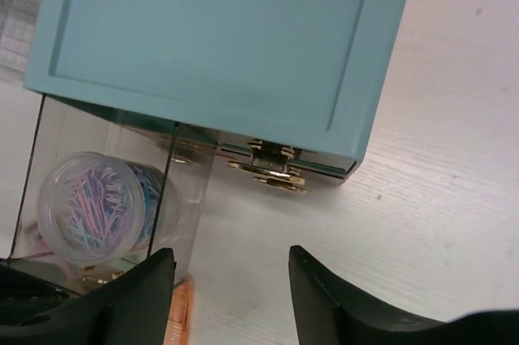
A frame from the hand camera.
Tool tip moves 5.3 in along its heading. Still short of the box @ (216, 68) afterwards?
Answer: No.
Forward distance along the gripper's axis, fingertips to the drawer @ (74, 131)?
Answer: 7.4 in.
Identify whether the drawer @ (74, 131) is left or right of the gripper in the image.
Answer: Left.
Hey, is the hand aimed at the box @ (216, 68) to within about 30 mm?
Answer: No.
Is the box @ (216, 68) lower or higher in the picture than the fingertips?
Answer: Higher.
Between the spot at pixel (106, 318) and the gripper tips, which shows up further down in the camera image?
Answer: The spot at pixel (106, 318).
